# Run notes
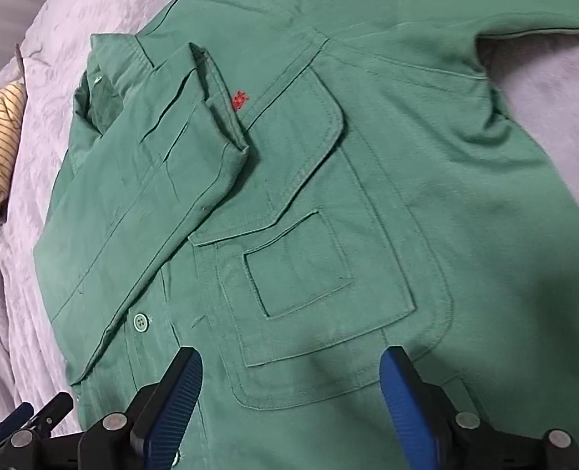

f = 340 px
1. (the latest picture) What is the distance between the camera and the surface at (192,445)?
19 centimetres
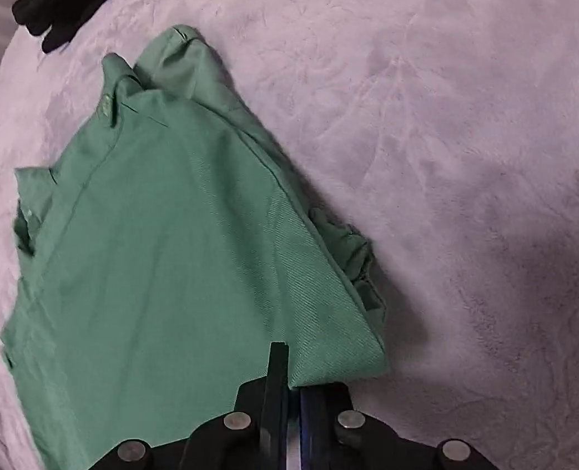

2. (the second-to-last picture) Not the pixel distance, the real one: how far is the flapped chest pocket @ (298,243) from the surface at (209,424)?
13 centimetres
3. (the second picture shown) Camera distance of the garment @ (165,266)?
19 centimetres
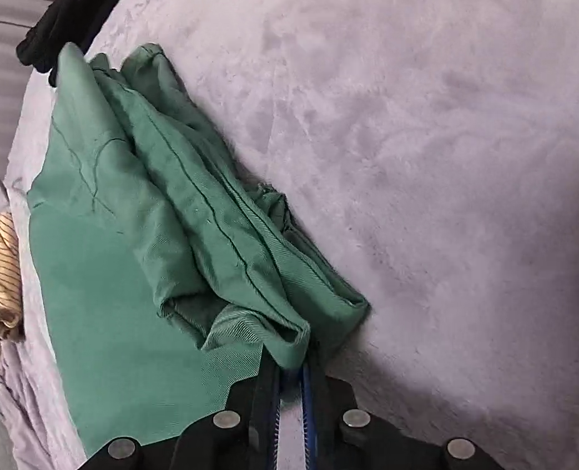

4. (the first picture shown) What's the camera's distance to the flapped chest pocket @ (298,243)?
18 centimetres
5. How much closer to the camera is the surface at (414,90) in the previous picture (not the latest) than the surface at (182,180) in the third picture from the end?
10 centimetres
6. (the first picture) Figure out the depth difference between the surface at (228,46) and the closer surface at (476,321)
9 centimetres
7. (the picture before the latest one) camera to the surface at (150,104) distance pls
20 centimetres
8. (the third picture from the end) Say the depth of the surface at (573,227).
10 centimetres
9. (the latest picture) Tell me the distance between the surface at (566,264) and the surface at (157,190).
16 centimetres
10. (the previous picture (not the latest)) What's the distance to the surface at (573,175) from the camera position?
9 centimetres
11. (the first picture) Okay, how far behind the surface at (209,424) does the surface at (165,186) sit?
5 centimetres
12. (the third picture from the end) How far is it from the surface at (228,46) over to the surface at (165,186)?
11 centimetres
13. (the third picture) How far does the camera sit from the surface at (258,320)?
12 centimetres
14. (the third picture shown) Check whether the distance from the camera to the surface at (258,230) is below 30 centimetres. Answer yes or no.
yes
